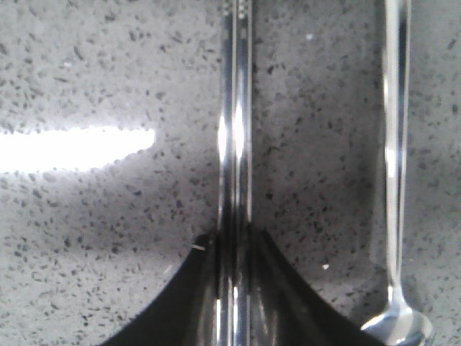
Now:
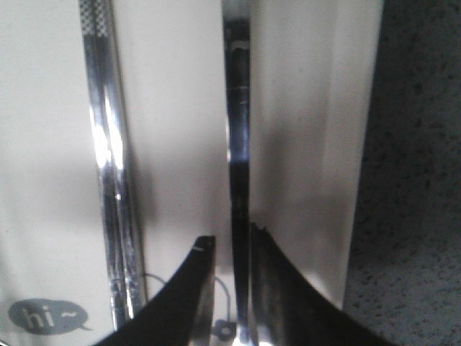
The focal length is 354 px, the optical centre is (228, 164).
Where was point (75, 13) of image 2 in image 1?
out of view
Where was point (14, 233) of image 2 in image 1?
out of view
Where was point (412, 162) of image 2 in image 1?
out of view
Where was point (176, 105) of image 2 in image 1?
out of view
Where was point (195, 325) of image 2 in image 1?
on the gripper
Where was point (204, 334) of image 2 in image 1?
on the gripper
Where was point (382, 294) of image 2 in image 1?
out of view
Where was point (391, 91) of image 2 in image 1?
out of view
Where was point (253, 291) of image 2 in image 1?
on the gripper
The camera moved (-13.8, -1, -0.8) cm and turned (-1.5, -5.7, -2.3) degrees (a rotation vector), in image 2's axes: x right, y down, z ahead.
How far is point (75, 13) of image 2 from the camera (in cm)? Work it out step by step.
Match in image 1: out of view, so can't triangulate
Estimated depth ≈ 10.8 cm
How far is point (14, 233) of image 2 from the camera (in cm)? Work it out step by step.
Match in image 1: out of view, so can't triangulate
Estimated depth ≈ 13.3 cm
